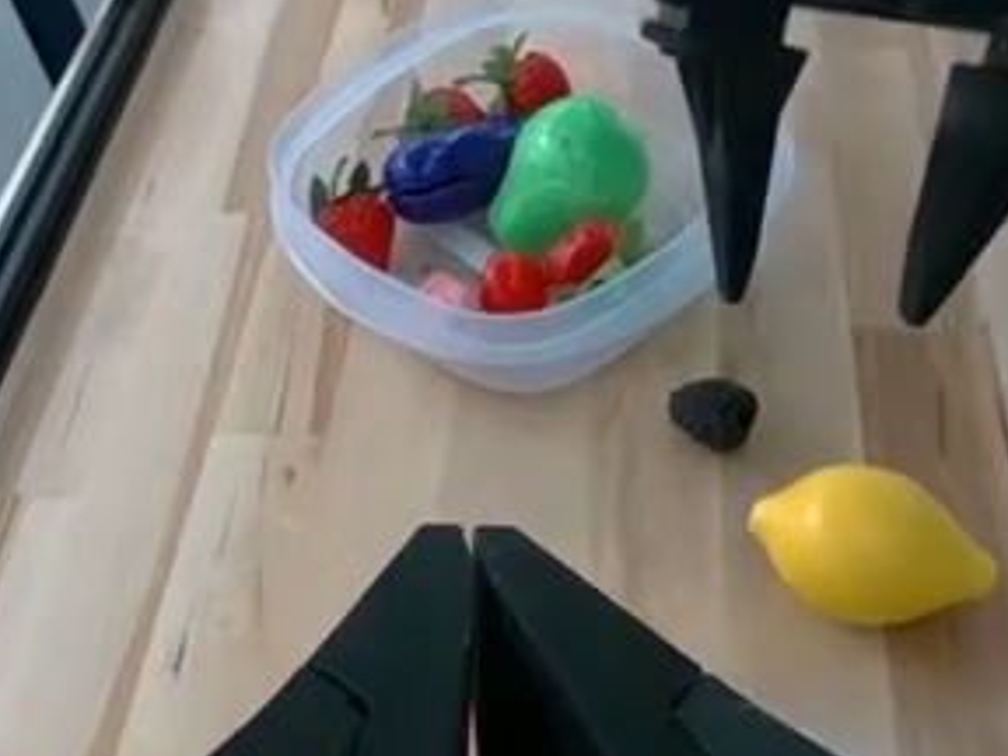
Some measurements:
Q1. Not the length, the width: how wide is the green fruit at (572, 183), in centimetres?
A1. 5.5 cm

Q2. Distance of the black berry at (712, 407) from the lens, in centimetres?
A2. 36.9 cm

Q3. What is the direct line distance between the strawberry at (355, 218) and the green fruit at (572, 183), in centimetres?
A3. 9.0 cm

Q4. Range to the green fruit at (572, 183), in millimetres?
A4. 413 mm

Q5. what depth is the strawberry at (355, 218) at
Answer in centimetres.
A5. 45.3 cm

